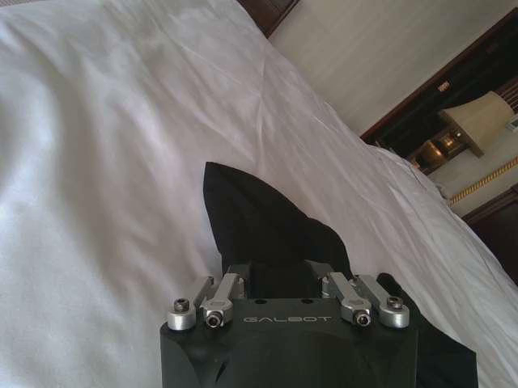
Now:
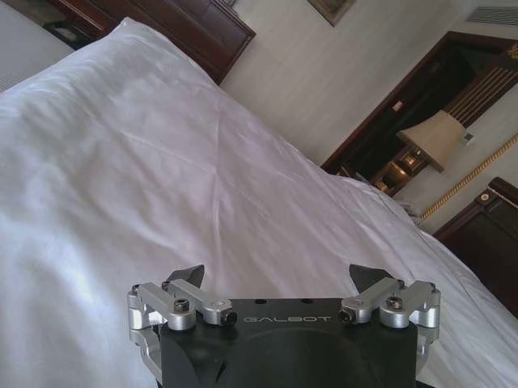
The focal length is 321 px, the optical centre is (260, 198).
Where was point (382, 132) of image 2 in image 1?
[423, 113]
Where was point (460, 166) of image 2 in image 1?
[501, 153]
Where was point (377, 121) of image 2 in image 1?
[419, 101]
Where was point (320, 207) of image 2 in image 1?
[352, 158]
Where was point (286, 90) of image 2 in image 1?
[329, 59]
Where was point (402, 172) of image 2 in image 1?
[438, 153]
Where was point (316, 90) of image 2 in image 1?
[359, 61]
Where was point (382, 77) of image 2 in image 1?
[432, 53]
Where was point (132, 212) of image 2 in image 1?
[190, 100]
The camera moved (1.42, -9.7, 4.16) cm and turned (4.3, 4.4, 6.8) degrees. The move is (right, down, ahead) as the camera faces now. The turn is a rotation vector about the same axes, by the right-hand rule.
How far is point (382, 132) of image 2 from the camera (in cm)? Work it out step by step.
In image 1: (423, 113)
Lens distortion: small
Without the rotation = (423, 113) rotated by (-4.3, -4.4, -6.8) degrees = (381, 124)
Parallax in y = 124 − 132 = -8 px, too small to triangulate
Estimated depth ≈ 349.9 cm
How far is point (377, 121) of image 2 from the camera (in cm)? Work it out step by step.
In image 1: (419, 101)
Lens distortion: small
Without the rotation = (419, 101) rotated by (-4.3, -4.4, -6.8) degrees = (376, 114)
Parallax in y = 114 − 121 = -7 px, too small to triangulate
Estimated depth ≈ 343.3 cm
